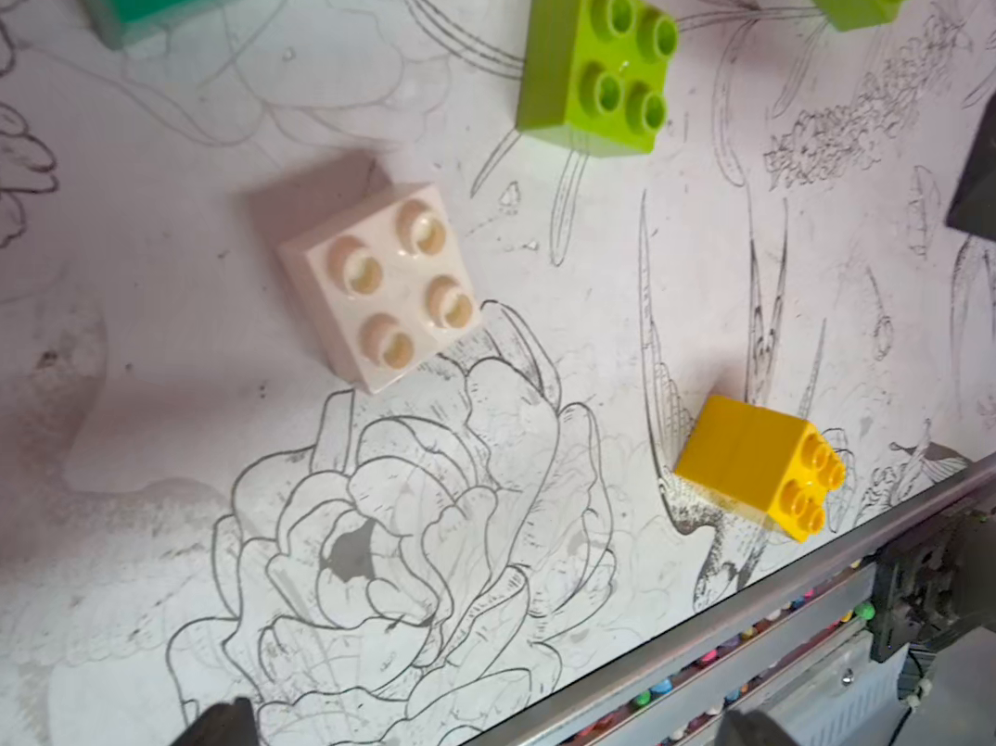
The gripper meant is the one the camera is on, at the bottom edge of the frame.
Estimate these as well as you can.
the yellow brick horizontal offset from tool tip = right by 0.09 m
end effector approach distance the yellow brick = 0.12 m
